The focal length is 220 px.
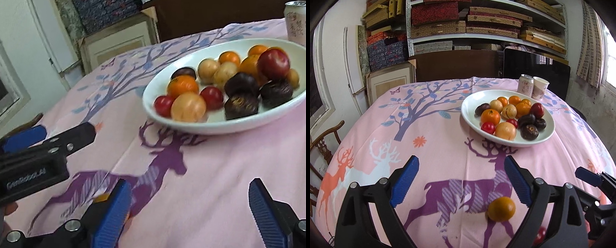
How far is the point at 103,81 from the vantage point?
1.948 ft

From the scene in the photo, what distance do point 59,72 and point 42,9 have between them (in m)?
0.496

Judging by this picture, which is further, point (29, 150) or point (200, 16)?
point (200, 16)

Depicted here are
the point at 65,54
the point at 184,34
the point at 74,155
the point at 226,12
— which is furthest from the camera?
the point at 65,54

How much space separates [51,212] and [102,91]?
331mm

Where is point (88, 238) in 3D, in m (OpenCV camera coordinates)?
(-0.027, 0.044, 0.075)

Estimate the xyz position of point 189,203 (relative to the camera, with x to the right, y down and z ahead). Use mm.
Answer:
(32, 72, 187)

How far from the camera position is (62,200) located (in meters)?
0.265

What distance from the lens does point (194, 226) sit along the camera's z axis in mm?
167

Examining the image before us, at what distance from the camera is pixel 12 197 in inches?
4.03

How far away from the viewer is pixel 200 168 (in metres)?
0.215

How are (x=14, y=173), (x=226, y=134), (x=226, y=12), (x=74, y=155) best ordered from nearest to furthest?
(x=14, y=173) → (x=226, y=134) → (x=74, y=155) → (x=226, y=12)

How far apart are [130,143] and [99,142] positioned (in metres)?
0.066

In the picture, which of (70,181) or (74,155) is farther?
(74,155)

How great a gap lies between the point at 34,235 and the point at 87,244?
229 millimetres

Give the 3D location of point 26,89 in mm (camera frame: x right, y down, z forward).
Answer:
(-841, -225, 1257)

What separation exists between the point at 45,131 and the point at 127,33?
119.5 cm

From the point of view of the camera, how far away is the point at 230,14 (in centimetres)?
100.7

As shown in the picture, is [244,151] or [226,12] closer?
[244,151]

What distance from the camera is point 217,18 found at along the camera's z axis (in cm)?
105.0

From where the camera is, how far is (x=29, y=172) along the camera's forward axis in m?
0.112

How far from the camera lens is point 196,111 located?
248 millimetres

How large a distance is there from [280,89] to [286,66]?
0.031 m
